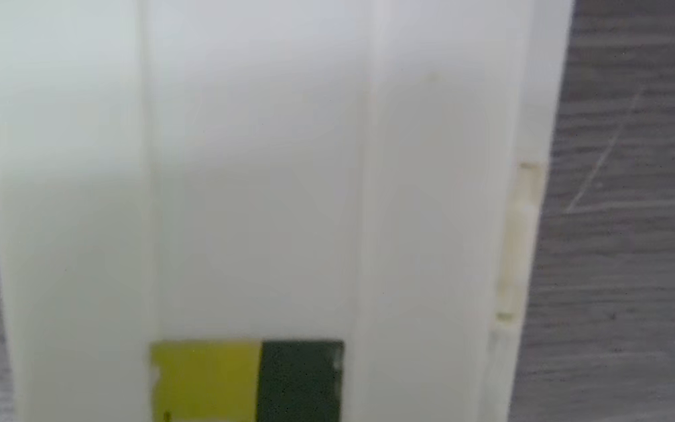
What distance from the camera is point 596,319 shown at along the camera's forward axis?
106 mm

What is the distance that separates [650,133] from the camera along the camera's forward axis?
0.334ft

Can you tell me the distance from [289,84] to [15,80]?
0.112ft

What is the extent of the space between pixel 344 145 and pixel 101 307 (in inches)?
1.56

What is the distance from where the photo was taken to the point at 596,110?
0.328 ft

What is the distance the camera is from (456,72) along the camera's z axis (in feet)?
0.212

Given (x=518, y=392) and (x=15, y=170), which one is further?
(x=518, y=392)

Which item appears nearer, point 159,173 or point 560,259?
point 159,173

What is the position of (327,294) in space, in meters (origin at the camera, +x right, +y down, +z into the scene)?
(-0.002, 0.011, 0.065)

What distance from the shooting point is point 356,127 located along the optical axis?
6.3 centimetres

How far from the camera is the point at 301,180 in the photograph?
0.207 ft

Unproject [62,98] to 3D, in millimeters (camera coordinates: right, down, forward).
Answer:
(-35, -13, 58)

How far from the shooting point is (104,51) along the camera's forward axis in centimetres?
5.8

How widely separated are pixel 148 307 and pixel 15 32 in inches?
1.39

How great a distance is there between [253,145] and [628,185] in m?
0.086

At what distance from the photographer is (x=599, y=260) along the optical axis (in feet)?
0.343

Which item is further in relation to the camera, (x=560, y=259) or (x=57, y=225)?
(x=560, y=259)

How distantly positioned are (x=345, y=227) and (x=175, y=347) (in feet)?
0.095

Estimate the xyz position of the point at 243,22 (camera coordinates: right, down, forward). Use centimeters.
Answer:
(-1.2, -2.2, 6.0)

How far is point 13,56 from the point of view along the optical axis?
0.057 meters
